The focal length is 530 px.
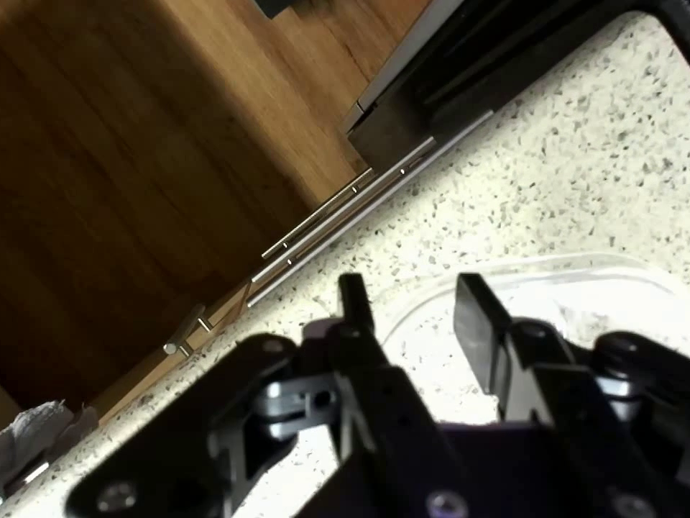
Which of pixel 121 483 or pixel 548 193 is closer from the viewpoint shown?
pixel 121 483

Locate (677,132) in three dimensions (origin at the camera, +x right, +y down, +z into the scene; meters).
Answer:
(0.165, -0.063, 0.272)

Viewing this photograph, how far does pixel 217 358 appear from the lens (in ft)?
0.835

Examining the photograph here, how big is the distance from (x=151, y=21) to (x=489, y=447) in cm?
113.4

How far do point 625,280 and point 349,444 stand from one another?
0.224m

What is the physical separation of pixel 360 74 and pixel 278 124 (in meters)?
0.197

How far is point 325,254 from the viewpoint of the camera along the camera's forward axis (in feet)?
0.868

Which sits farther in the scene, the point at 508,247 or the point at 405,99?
the point at 405,99

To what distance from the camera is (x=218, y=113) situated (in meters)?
1.054

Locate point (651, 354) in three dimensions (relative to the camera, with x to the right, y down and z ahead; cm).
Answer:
(6.7, 2.1, 12.0)

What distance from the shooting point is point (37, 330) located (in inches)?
40.86

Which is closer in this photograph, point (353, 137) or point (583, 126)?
point (583, 126)

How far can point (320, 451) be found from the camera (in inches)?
10.33

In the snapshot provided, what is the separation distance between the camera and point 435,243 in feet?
0.862

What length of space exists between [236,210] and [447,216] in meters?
0.856

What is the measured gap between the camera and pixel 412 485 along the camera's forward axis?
0.072m

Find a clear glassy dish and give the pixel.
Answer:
[604, 265]

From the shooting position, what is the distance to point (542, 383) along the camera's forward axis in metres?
0.102
